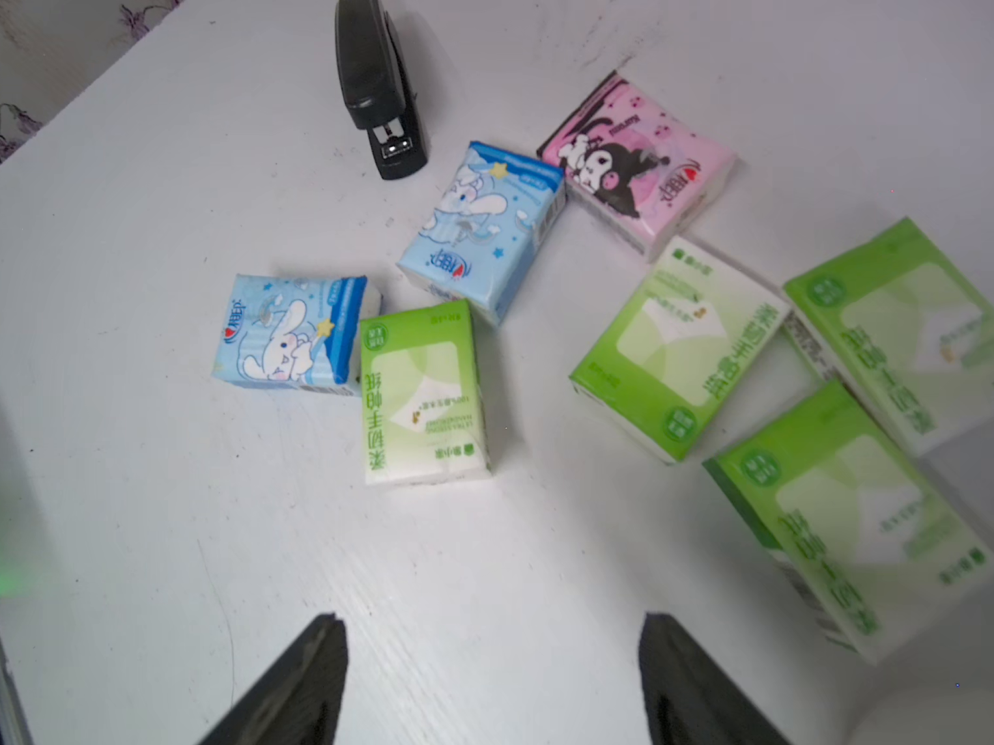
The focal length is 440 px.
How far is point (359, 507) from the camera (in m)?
0.211
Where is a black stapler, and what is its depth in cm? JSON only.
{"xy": [378, 96], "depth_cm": 21.6}
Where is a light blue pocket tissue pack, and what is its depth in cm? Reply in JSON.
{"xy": [469, 253], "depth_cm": 20.0}
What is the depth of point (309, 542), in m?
0.212
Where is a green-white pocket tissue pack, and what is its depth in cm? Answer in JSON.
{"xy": [934, 362], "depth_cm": 15.3}
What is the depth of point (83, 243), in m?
0.290
